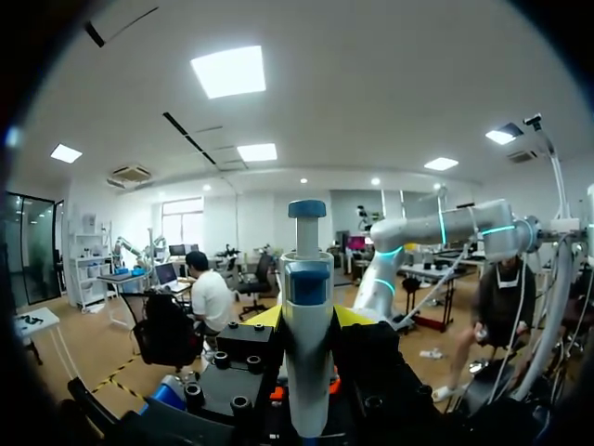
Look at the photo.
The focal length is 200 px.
[INFO] farther from camera (the point at (229, 270) vs the point at (288, 180)): point at (288, 180)
[INFO] nearest pick (the point at (400, 240), the point at (381, 127)): point at (400, 240)
[INFO] the point at (374, 151) observed depth (centimeters): 319
